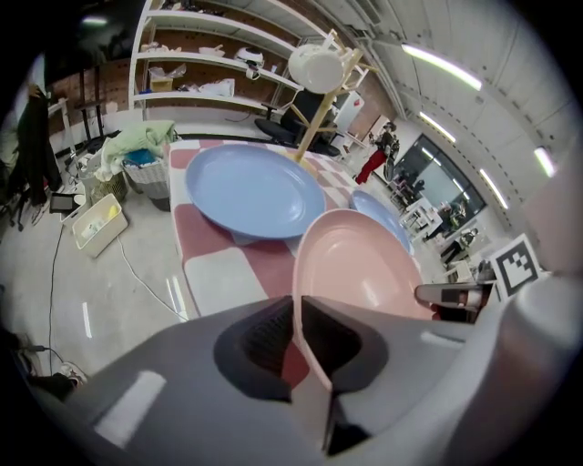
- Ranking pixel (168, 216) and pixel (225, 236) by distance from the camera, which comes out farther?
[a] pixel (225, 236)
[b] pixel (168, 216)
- [b] pixel (168, 216)
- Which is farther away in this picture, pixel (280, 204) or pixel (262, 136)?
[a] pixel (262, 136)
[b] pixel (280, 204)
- [a] pixel (262, 136)
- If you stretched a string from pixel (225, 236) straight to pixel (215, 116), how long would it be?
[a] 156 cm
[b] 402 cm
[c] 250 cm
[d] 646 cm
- [c] 250 cm
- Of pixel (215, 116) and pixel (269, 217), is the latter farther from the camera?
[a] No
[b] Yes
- [a] No
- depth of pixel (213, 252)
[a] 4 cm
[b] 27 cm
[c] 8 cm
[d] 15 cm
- [d] 15 cm
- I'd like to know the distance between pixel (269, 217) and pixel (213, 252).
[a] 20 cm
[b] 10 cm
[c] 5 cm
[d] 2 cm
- [b] 10 cm
